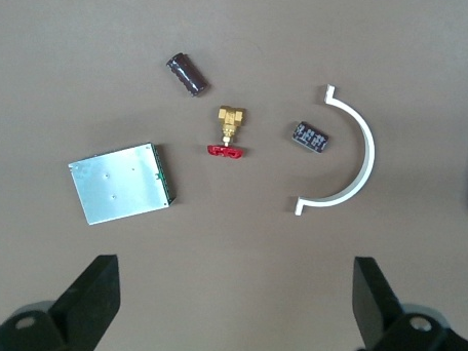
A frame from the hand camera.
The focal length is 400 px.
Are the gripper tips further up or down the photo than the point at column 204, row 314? Up
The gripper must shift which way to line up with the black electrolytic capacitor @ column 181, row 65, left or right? Left
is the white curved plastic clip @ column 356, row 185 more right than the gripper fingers Yes
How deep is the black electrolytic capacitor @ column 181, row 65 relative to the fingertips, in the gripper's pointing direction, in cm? 41.8 centimeters
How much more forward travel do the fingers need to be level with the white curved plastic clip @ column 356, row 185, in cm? 41.6 centimeters
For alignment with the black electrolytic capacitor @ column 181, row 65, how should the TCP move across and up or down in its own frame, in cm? Left: 10.5 centimeters, then up: 11.7 centimeters
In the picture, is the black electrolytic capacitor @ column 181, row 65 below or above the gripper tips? Above
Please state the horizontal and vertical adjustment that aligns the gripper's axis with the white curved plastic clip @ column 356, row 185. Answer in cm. Right: 15.0 centimeters, then down: 5.7 centimeters
